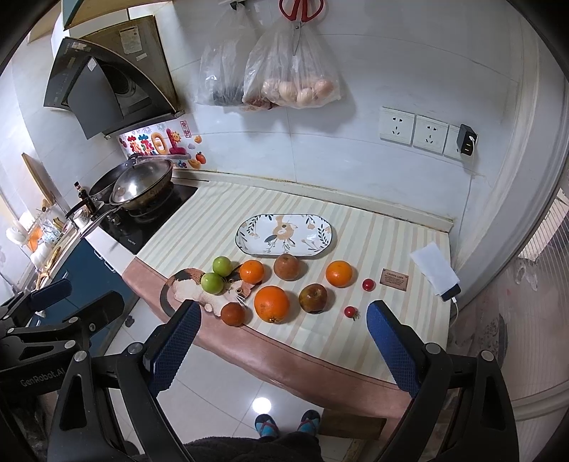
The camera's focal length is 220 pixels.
Q1. How far off is the dark red fruit near (233, 314) from whoever took this picture (cm)?
A1. That's 46.1 cm.

Q2. What is the depth value of the small brown tag near (393, 279) (cm)?
A2. Roughly 50.6 cm from the viewpoint.

Q3. Estimate the distance from the camera to the white cloth near (435, 272). (Unit: cm)
A3. Close to 48.0 cm.

Q4. Now determine: the oval patterned plate near (284, 234) or the spot at pixel (393, 396), which is farther from the camera?
A4. I think the oval patterned plate near (284, 234).

Q5. I want to know how far the spot at pixel (453, 289) is from the camera. (Unit: cm)
A5. The camera is 43.7 cm from the spot at pixel (453, 289).

Q6. How do the spot at pixel (451, 340) and the spot at pixel (450, 137) compare, which is closer to the camera?
A6. Should be the spot at pixel (450, 137).

